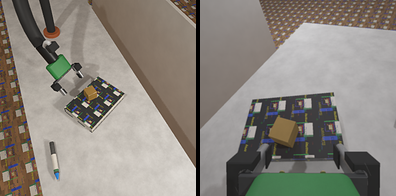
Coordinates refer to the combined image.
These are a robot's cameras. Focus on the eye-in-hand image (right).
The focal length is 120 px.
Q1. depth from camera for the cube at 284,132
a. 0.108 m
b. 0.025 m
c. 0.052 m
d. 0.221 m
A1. d

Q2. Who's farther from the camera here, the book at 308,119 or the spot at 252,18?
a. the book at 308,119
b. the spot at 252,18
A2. b

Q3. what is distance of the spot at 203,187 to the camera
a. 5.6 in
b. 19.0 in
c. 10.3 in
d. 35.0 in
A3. c

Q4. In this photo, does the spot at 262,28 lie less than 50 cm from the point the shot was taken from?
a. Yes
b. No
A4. b

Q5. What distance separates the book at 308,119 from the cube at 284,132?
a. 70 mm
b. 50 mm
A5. a

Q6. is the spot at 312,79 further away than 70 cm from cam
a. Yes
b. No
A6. b

